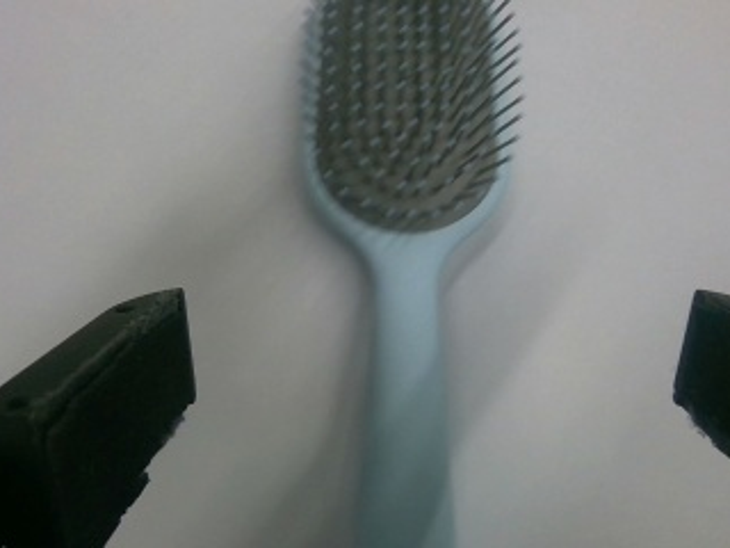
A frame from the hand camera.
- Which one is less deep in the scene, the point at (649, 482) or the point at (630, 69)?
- The point at (649, 482) is nearer the lens.
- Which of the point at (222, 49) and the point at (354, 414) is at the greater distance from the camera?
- That would be the point at (222, 49).
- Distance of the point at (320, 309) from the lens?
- Maybe 17.5cm.
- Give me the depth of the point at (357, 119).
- Roughly 16.2cm.
